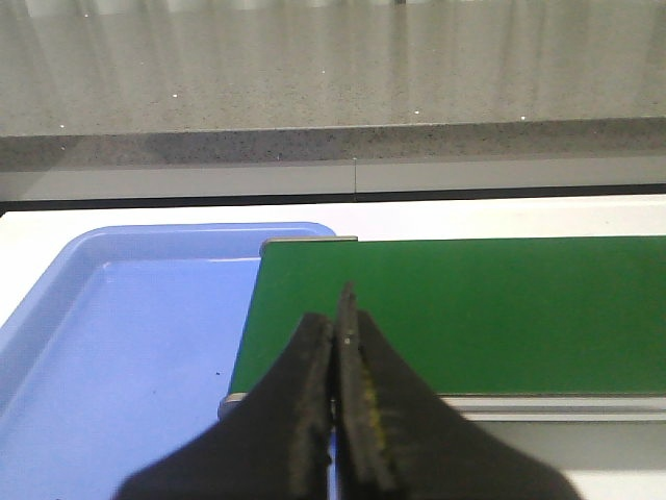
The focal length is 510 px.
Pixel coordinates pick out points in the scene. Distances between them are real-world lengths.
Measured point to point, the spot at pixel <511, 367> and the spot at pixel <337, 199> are 0.34 m apart.
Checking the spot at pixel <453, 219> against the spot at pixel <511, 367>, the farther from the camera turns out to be the spot at pixel <453, 219>.
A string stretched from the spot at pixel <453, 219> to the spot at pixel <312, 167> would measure 0.17 m.
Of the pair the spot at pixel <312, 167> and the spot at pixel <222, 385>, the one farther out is the spot at pixel <312, 167>.
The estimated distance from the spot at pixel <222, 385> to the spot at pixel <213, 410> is 0.02 m.
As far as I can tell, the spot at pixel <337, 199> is 0.60 m from the camera.
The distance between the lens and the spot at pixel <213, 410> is 0.37 m.
